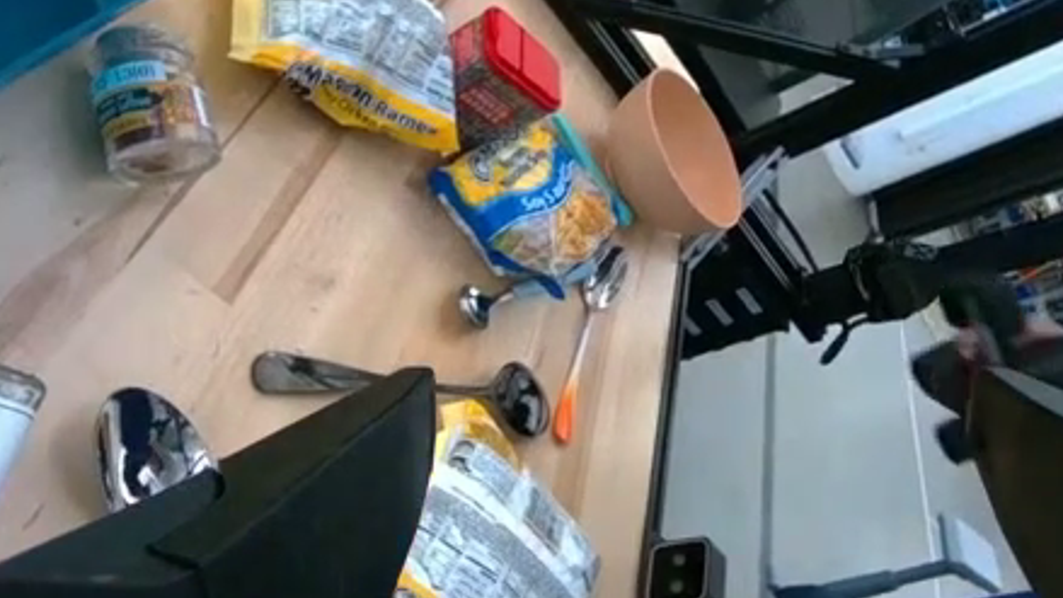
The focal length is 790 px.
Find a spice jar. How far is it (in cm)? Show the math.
Location: (148, 95)
Opposite edges: (131, 25), (170, 180)
Apparent size = sqrt((170 - 131)**2 + (180 - 25)**2) = 160 px
Real size ~ 6.4 cm
Depth = focal length * real size / apparent size = 790 * 6.4 / 160 = 31.6 cm
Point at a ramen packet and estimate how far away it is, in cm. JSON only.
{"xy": [335, 25], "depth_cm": 39.8}
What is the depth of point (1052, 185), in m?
3.635
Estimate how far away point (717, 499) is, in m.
2.191
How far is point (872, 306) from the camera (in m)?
0.895
